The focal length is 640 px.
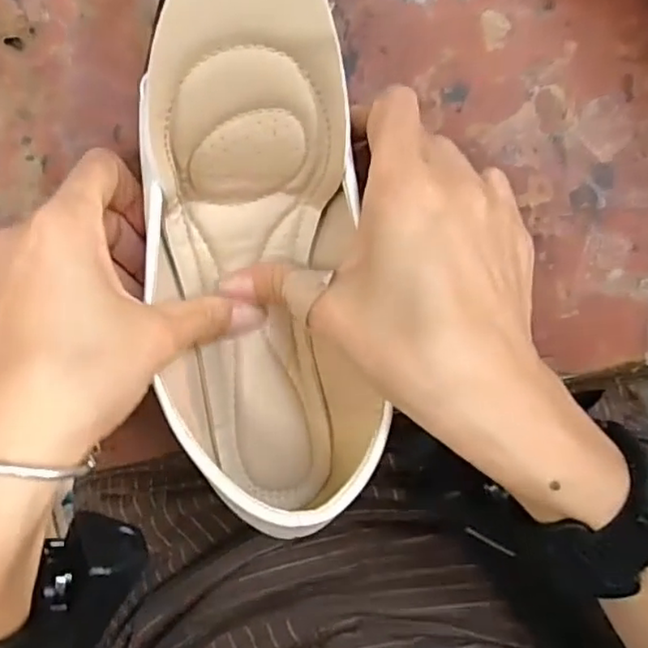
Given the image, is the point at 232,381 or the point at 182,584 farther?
the point at 182,584

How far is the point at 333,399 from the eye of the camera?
295 millimetres

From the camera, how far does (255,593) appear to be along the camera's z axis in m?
0.341

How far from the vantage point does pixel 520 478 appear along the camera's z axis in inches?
8.76

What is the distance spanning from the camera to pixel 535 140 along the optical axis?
30.4cm

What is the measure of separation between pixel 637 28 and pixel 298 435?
0.776ft

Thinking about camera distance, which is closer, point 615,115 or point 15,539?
point 15,539

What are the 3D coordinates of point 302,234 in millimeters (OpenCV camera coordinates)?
(-10, -38, 272)

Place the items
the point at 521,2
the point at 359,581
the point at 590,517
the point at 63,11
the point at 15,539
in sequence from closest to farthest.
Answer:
1. the point at 15,539
2. the point at 590,517
3. the point at 63,11
4. the point at 521,2
5. the point at 359,581

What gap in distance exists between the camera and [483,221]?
23.8cm

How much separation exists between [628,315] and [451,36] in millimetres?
156

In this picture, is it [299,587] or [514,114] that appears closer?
[514,114]

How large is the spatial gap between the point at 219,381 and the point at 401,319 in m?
0.096

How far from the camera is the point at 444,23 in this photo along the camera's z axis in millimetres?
287

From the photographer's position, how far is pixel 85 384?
20.1 centimetres

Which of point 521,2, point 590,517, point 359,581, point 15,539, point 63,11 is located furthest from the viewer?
point 359,581

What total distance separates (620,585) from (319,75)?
0.202m

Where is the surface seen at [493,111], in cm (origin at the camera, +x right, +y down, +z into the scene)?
(7.5, -9.6, 29.9)

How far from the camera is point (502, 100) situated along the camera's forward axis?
0.299 meters

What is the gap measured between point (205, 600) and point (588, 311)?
0.247 metres

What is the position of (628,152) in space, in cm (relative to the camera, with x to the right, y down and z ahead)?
(13.9, -8.0, 31.4)

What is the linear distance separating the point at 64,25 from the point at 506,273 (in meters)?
0.204

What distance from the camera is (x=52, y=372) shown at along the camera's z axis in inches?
7.77
